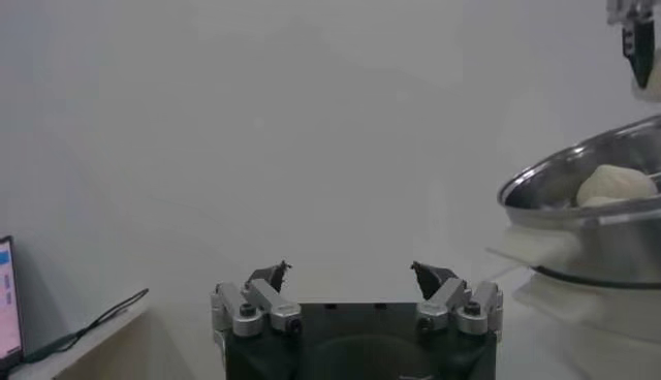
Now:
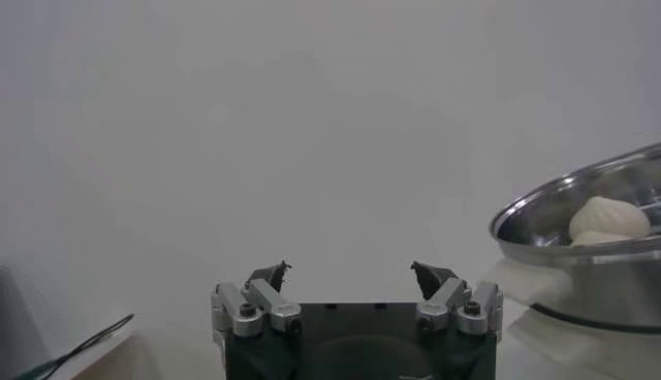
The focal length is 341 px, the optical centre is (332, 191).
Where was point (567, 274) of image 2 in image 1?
[574, 235]
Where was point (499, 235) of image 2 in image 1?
[507, 203]
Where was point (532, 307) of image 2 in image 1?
[538, 270]
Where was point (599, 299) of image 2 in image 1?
[605, 259]
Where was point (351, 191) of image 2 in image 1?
[358, 166]
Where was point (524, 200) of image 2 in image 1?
[532, 171]
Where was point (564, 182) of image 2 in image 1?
[573, 151]
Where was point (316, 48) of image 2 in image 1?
[322, 22]
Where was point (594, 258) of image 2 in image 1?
[601, 219]
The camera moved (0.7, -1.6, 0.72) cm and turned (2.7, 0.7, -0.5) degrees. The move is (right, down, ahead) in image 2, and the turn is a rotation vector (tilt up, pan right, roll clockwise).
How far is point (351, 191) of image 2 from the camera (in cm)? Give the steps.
Match in image 1: (358, 166)
Lens distortion: small
Corrected for the turn = (358, 166) rotated by (-2.7, -0.7, 0.5) degrees = (354, 182)
Disparity in y = 182 - 191 = -9 px, too small to triangulate
Depth ≈ 66.8 cm
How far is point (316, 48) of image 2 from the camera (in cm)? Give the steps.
Match in image 1: (322, 22)
Lens distortion: small
Corrected for the turn = (322, 22) rotated by (-2.7, -0.7, 0.5) degrees = (319, 41)
Disparity in y = 41 - 48 = -7 px, too small to triangulate
Depth ≈ 64.9 cm
